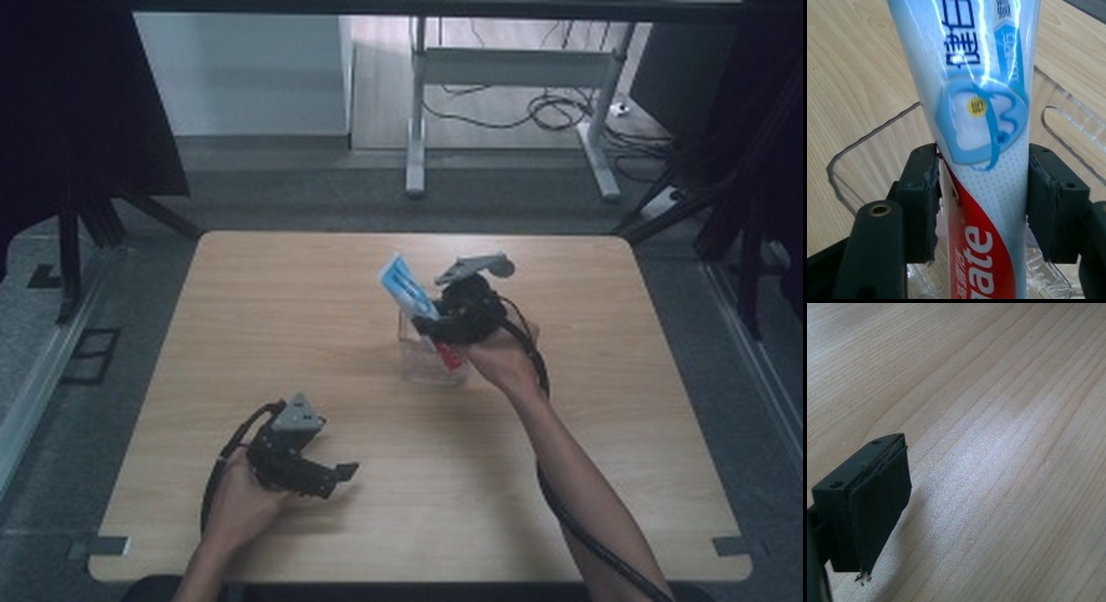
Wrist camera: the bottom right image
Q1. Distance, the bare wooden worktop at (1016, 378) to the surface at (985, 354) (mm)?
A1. 24mm

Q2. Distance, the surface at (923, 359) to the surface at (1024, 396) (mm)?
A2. 60mm

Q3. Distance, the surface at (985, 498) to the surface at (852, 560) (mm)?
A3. 60mm

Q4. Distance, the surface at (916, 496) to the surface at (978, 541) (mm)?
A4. 33mm

